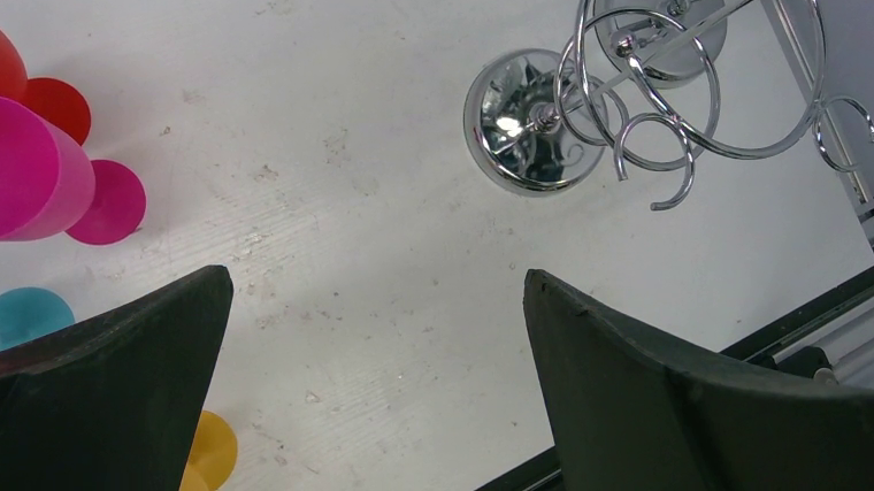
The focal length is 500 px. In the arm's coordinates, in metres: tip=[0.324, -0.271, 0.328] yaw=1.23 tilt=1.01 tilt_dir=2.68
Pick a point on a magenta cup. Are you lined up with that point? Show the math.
Magenta cup: at (0, 174)
Spot straight below the gripper: (325, 277)
Error right in the image ≈ -0.191 m
Error up in the image ≈ 0.056 m
Image right, in the arm's axes = (cos(yaw), sin(yaw)) = (cos(1.23), sin(1.23)) = (0.334, 0.942)
Image up, in the arm's axes = (-sin(yaw), cos(yaw)) = (-0.942, 0.334)
Move = error right × image right + error up × image up = -0.191 × (0.334, 0.942) + 0.056 × (-0.942, 0.334) = (-0.117, -0.161) m
Goal = tip + move = (0.324, -0.271) + (-0.117, -0.161) = (0.207, -0.432) m
Distance to move = √((-0.117)² + (-0.161)²) = 0.199 m
Lined up (within 0.02 m)? 0.199 ≥ 0.02, so no
